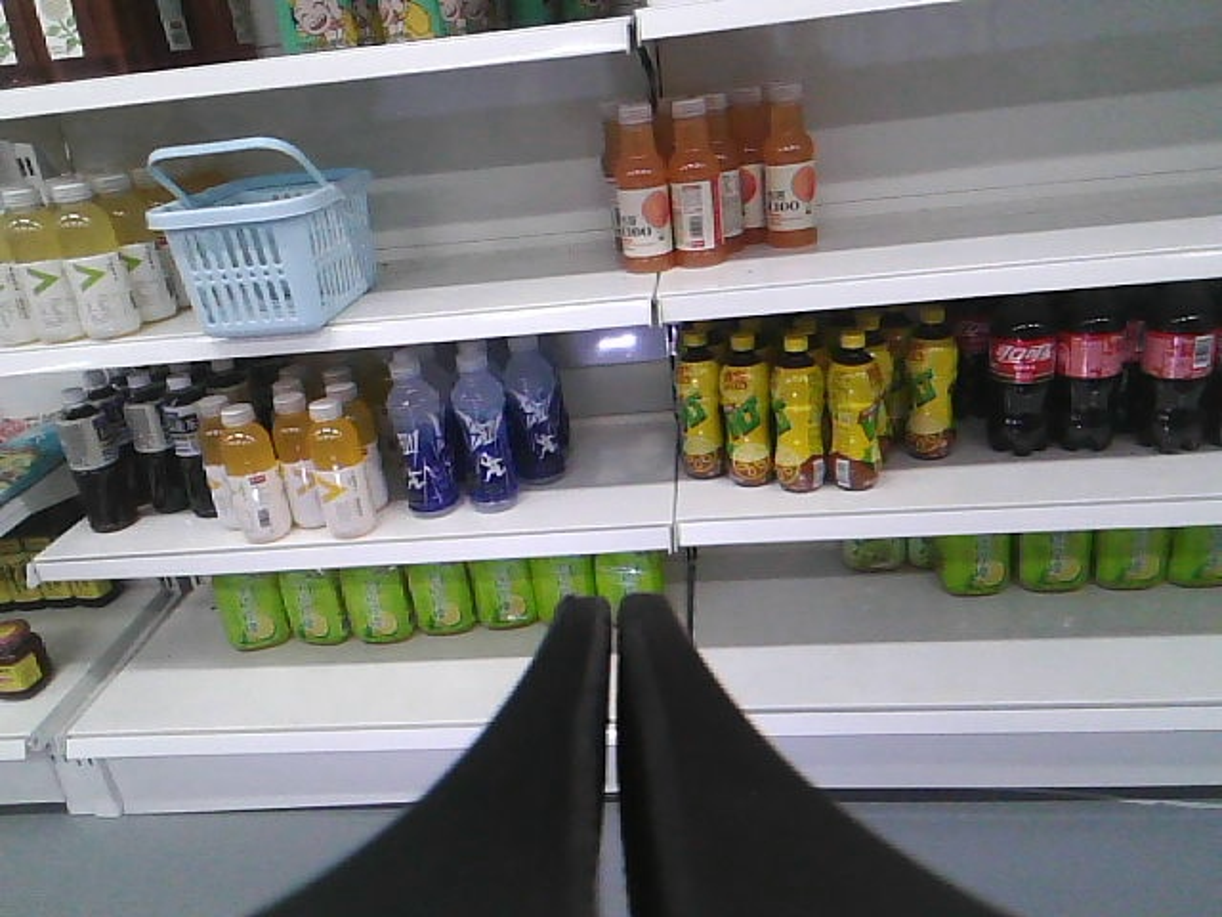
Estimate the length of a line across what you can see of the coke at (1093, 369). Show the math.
Physical size ≈ 7.8 cm
Endpoints: (1057, 366), (1121, 372)
Size in pixels = sqrt((1121 - 1057)^2 + (372 - 366)^2) = 64 px
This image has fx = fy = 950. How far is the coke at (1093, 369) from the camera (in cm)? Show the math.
Distance from the camera = focal length * physical size / size in pixels = 950 * 7.8 / 64 = 115.8 cm
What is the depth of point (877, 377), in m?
1.065
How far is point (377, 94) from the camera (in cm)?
134.7
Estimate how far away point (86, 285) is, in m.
1.146
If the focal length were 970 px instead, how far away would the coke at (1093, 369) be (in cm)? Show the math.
Distance from the camera = focal length * physical size / size in pixels = 970 * 7.8 / 64 = 118.2 cm
